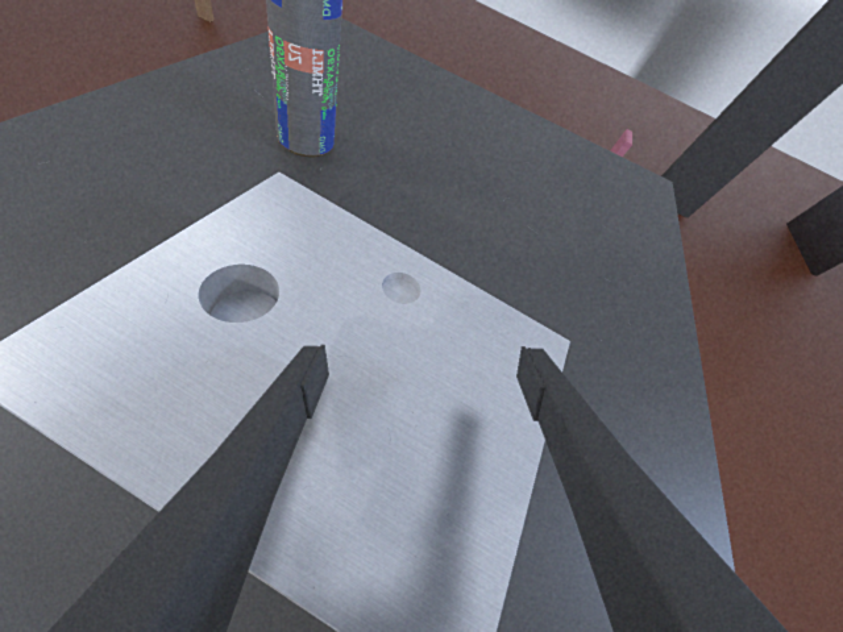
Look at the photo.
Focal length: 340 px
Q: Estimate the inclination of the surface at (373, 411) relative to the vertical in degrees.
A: 90
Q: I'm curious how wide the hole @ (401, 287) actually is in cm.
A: 2.1
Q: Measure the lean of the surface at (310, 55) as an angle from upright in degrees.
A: 0
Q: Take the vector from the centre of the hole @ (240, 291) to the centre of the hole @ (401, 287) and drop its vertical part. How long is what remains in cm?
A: 7.8
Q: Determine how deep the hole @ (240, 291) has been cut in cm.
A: 2.2
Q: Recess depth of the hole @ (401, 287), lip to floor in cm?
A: 0.6
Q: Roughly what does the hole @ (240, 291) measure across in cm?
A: 3.4
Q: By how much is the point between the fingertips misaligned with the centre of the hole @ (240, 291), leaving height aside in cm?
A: 8.9
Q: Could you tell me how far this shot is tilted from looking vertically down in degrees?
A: 37
